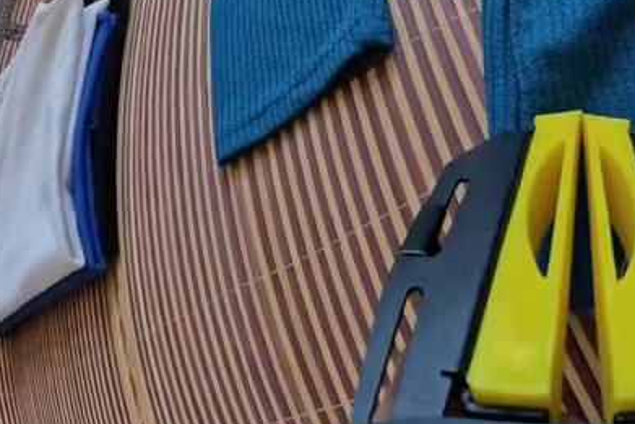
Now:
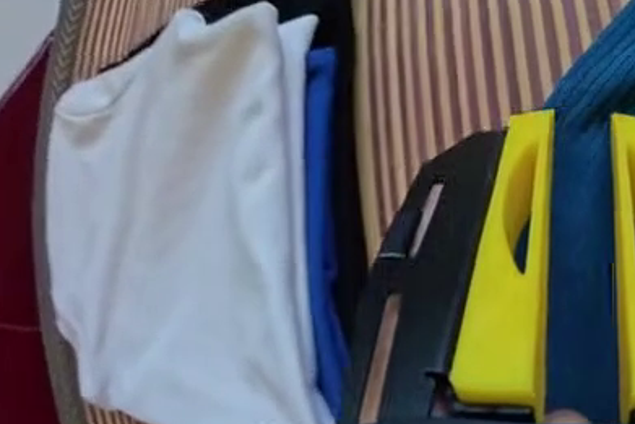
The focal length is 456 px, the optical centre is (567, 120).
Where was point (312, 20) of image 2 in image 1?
[106, 1]
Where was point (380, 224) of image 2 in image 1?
[126, 99]
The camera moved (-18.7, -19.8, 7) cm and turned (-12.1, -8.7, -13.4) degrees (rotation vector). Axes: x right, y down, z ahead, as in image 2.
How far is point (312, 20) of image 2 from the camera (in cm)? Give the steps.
Same point in image 1: (106, 1)
Lens distortion: too large to triangulate
Depth ≈ 21.5 cm
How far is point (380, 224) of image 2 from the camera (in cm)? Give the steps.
Same point in image 1: (126, 99)
Lens distortion: too large to triangulate
Depth ≈ 21.3 cm
